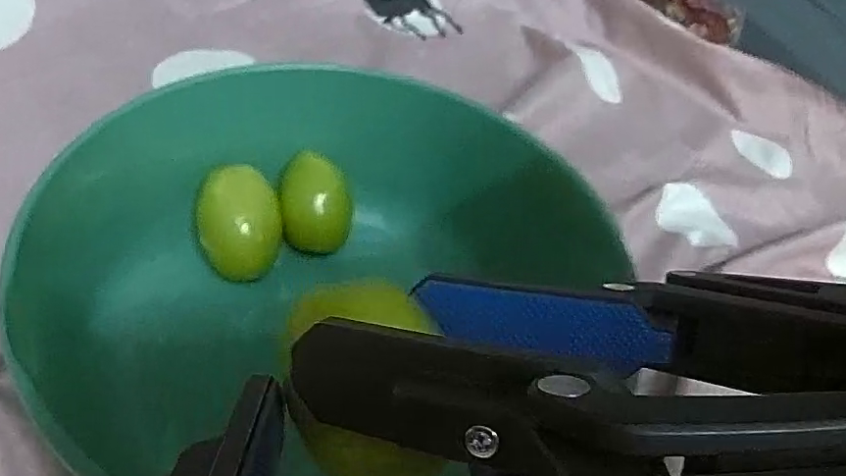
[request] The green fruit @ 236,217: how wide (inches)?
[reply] 1.4 inches.
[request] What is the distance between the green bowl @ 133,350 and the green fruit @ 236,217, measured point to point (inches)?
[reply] 2.7 inches.
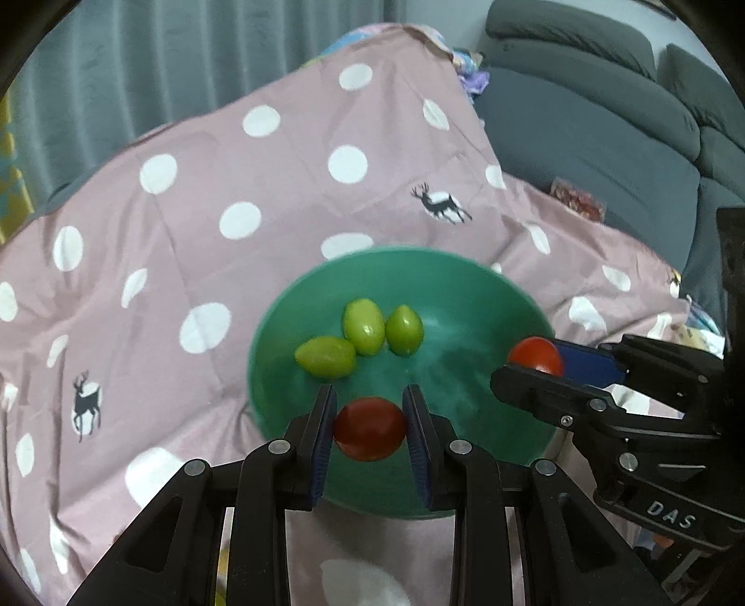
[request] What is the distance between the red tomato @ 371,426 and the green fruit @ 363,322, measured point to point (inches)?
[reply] 5.7 inches.
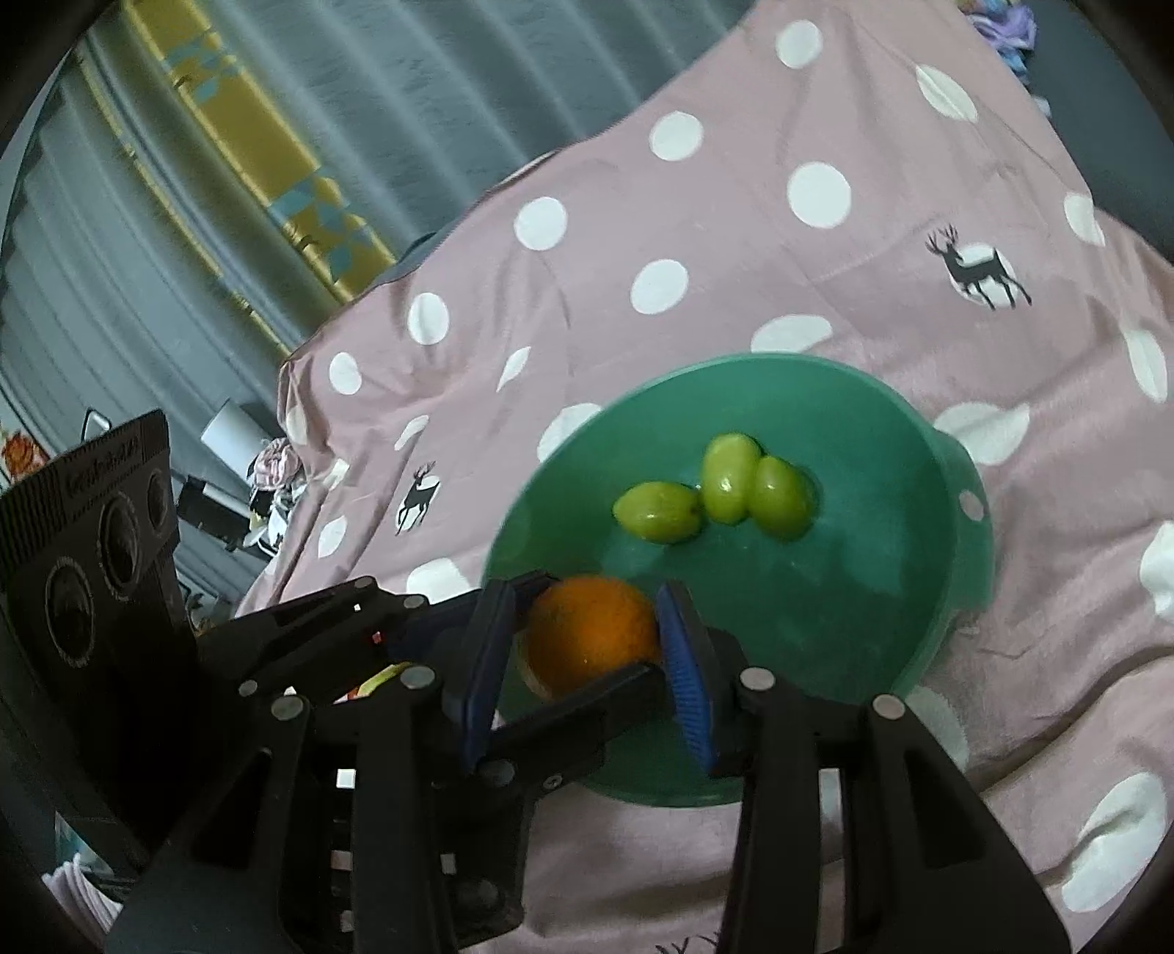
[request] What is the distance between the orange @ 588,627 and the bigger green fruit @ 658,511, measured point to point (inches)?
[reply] 5.5 inches.
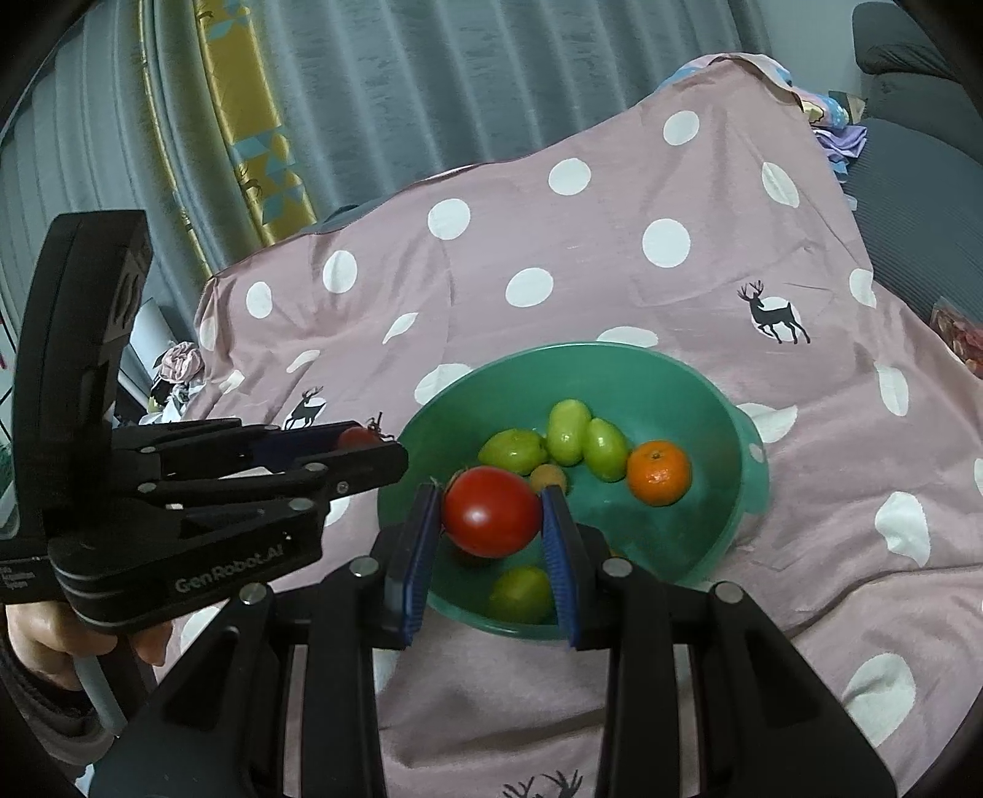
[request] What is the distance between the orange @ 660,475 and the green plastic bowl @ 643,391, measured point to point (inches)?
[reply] 2.6 inches.
